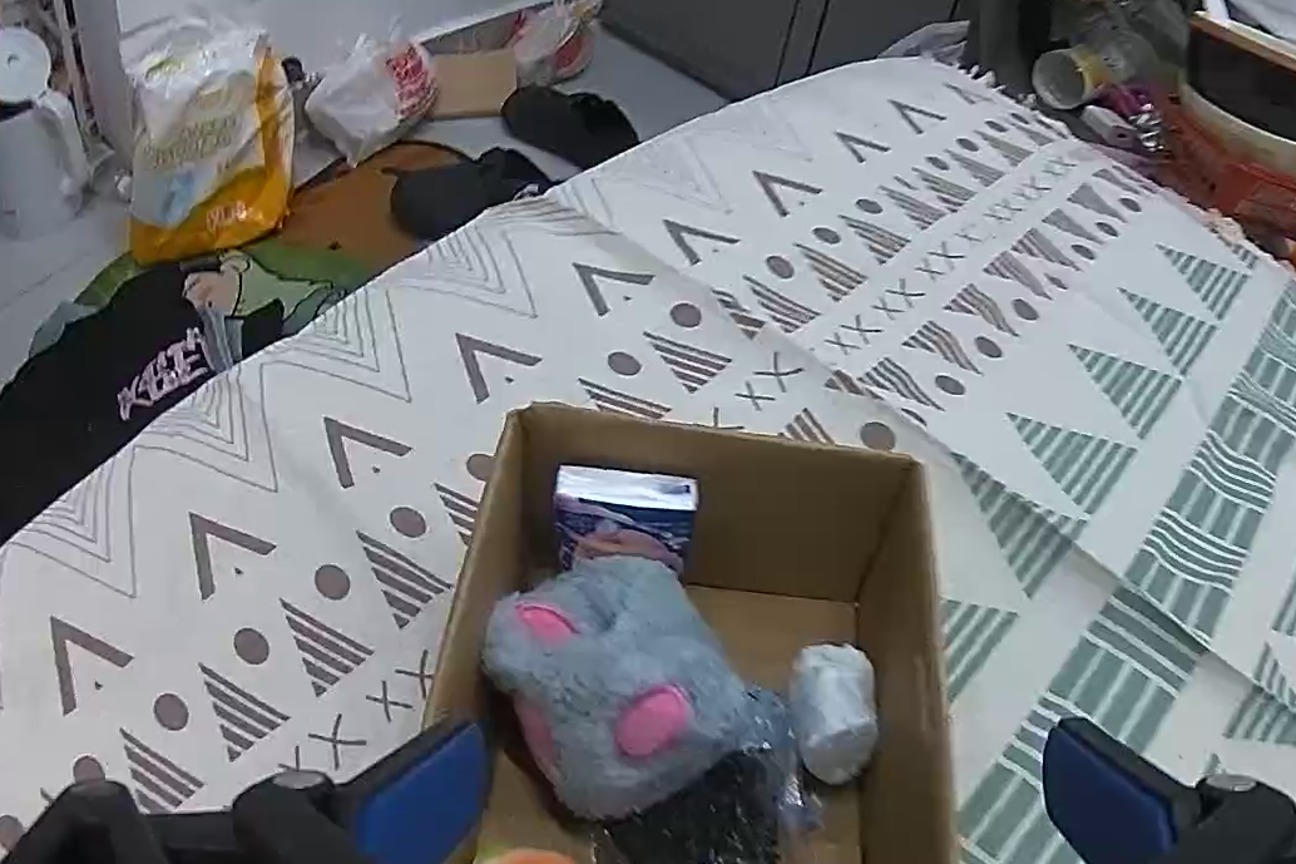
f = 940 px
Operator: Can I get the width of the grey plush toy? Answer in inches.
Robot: 2.7in
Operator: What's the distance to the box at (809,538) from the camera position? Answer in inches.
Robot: 14.6in
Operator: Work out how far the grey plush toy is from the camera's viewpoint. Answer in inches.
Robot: 10.6in
